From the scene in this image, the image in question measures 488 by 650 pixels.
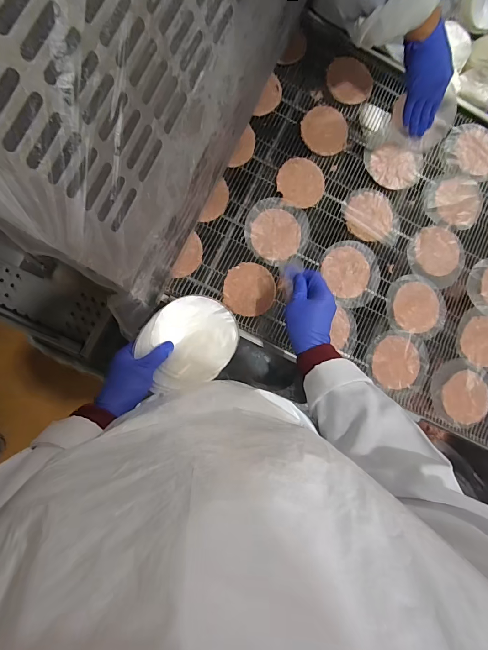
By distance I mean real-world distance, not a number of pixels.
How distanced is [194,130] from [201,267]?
0.786 feet

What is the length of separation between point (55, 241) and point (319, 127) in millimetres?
550

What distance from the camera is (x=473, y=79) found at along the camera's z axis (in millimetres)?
997

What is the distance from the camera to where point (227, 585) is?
10.6 cm

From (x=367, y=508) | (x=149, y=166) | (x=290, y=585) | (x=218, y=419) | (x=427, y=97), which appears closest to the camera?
(x=290, y=585)

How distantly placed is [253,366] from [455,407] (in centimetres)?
54.5

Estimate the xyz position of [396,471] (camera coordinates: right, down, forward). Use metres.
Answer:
(0.152, 0.146, 0.334)

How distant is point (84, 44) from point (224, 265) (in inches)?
14.36

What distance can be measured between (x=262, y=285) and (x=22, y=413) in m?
1.59

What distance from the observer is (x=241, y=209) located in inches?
23.97

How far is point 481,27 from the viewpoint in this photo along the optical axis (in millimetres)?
605

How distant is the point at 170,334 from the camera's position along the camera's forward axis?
1.625ft

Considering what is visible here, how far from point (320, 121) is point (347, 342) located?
1.382 feet

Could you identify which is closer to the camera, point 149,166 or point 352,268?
point 149,166

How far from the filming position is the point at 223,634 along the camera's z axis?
91 millimetres

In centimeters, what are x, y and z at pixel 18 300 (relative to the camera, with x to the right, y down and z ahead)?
(-56.8, -6.3, 84.5)

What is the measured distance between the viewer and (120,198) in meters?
0.33

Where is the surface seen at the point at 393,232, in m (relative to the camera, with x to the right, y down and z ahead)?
(0.284, -0.176, 0.639)

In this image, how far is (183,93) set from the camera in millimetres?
358

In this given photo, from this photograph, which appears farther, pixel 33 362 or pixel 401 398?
pixel 33 362

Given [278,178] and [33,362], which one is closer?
[278,178]

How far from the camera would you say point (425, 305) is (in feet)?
2.08

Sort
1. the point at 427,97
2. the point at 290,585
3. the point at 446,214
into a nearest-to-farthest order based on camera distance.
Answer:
the point at 290,585, the point at 427,97, the point at 446,214
